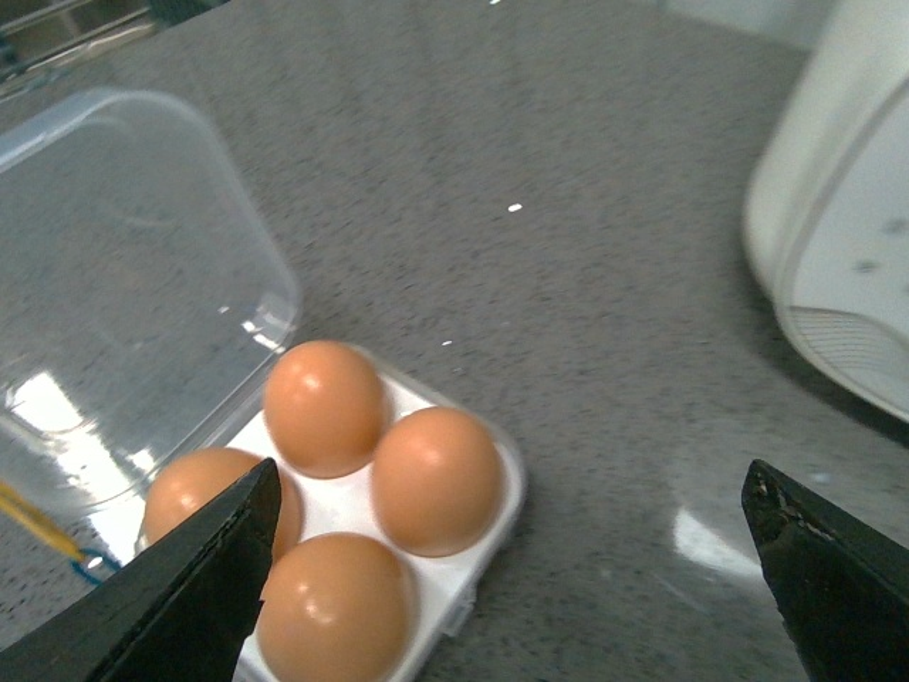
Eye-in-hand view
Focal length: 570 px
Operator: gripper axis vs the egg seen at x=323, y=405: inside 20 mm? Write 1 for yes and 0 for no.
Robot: 0
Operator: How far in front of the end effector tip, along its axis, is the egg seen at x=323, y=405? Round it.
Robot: ~7 cm
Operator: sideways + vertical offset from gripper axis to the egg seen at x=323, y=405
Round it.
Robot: left 5 cm; down 3 cm
